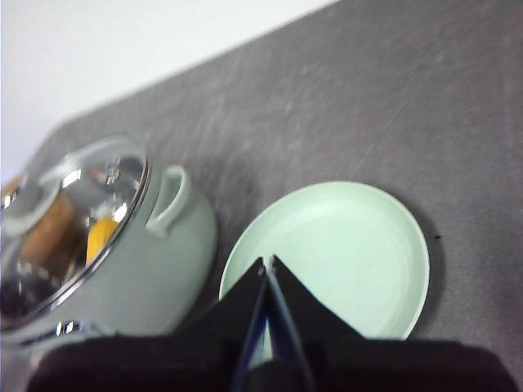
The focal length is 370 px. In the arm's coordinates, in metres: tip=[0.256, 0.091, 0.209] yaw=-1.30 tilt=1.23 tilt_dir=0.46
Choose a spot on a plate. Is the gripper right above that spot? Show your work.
Plate: pixel (336, 254)
Going straight down, the gripper lands: below the image
Offset right in the image: about -0.020 m
Offset up in the image: about 0.140 m
Image right, in the arm's axes = (cos(yaw), sin(yaw)) = (cos(-1.30), sin(-1.30)) = (0.267, -0.964)
Image up, in the arm's axes = (-sin(yaw), cos(yaw)) = (0.964, 0.267)
Move = offset right * image right + offset up * image up = -0.020 * (0.267, -0.964) + 0.140 * (0.964, 0.267) = (0.130, 0.057) m
Goal = tip + move = (0.256, 0.091) + (0.130, 0.057) = (0.386, 0.148) m
Length of the move = sqrt(0.130^2 + 0.057^2) = 0.142 m
Lined up (within 0.02 m)? 0.142 >= 0.02, so no
